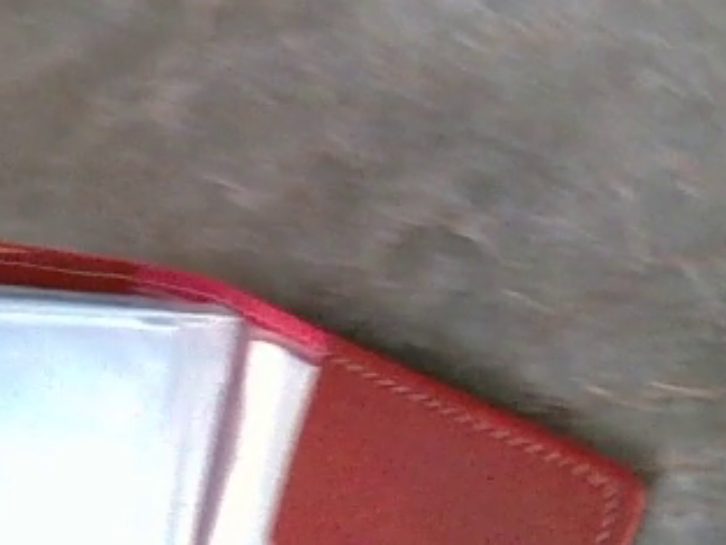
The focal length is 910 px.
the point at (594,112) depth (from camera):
5.4 in
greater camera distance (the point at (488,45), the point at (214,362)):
the point at (214,362)
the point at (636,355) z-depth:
5.5 in
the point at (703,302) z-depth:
5.2 in
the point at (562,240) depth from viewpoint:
5.6 in
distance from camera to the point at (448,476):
6.1 in
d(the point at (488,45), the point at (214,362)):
3.0 in
